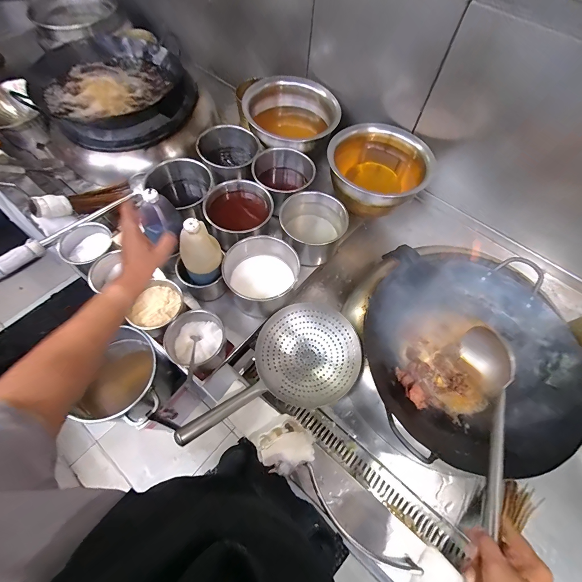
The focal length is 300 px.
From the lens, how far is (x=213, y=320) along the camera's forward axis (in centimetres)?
69.4

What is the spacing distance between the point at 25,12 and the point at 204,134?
3.011ft

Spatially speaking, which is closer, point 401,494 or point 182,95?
point 401,494

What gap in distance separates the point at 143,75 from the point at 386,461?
4.206ft

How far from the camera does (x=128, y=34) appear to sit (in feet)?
3.22

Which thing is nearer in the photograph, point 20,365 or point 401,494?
point 20,365

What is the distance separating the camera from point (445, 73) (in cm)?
75.4

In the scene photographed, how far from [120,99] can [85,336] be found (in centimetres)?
75.0

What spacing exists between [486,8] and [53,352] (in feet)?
3.49

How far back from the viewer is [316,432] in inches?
27.18

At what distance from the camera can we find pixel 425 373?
0.66 m

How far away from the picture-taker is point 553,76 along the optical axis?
71.3 cm

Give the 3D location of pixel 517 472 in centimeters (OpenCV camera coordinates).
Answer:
(39.0, 31.2, 51.6)

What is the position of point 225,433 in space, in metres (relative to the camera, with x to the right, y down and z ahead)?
(-0.276, 0.595, 1.255)

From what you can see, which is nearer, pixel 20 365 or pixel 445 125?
pixel 20 365

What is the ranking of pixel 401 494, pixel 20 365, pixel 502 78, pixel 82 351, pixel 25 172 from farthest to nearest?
pixel 25 172
pixel 502 78
pixel 401 494
pixel 82 351
pixel 20 365

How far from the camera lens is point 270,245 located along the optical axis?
73.8 cm

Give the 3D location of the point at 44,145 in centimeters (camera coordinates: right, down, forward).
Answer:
(-81.4, -48.1, 99.2)

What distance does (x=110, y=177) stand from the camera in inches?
37.25

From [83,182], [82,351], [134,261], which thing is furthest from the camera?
[83,182]

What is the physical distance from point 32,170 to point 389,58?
1050mm

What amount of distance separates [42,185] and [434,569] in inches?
51.27

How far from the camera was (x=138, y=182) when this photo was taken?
0.85m
